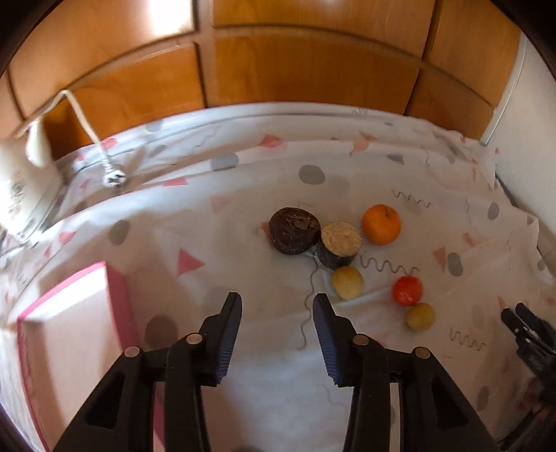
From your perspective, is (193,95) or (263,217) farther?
(193,95)

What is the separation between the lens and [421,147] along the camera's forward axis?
30.8 centimetres

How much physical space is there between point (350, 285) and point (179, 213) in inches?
6.63

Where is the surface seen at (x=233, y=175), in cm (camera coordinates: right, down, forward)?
(-4.5, -7.0, 21.5)

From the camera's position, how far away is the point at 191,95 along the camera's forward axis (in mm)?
251

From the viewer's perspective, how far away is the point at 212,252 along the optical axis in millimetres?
179

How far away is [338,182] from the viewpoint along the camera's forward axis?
233 mm

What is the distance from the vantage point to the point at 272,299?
162mm

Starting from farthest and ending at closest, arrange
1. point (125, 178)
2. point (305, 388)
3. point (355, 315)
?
point (125, 178) > point (355, 315) > point (305, 388)

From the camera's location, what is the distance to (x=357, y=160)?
242 mm

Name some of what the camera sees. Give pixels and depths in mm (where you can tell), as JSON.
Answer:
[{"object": "cord", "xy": [84, 122]}, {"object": "small red fruit", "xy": [407, 290], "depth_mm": 149}, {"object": "pink-edged box", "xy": [70, 334]}]

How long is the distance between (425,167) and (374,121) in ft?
0.411

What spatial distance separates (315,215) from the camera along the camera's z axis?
8.21 inches

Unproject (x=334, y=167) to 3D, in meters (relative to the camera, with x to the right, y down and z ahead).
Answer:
(0.069, -0.090, 0.240)

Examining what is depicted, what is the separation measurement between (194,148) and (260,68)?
0.515ft

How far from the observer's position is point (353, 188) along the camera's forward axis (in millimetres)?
232

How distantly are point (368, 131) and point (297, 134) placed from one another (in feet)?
0.424

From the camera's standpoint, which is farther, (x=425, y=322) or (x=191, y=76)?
(x=191, y=76)
